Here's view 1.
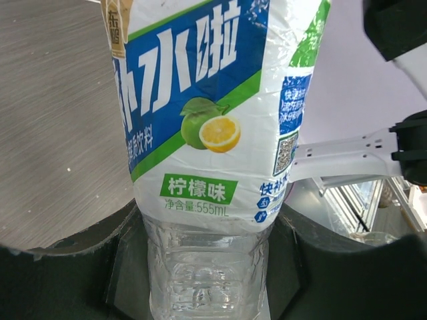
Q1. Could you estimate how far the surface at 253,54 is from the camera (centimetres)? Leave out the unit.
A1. 6.3

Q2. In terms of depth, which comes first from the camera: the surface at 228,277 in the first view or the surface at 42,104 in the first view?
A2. surface at 228,277 in the first view

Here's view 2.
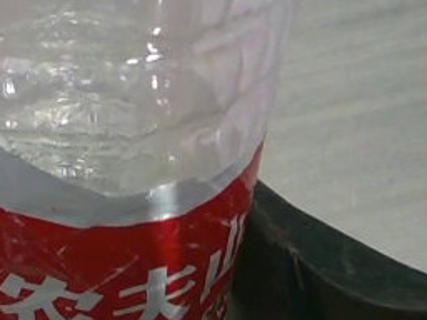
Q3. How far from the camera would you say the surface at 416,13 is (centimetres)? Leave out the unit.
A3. 16.2

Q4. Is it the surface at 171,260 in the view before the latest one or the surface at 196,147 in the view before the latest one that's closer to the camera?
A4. surface at 196,147 in the view before the latest one

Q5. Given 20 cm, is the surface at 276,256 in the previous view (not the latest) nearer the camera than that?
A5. Yes

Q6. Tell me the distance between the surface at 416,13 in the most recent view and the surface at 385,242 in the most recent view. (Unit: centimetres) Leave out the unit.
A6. 8.3

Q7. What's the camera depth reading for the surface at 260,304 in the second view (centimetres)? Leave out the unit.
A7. 10.3

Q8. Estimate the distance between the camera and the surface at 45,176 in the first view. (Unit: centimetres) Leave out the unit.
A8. 39.7

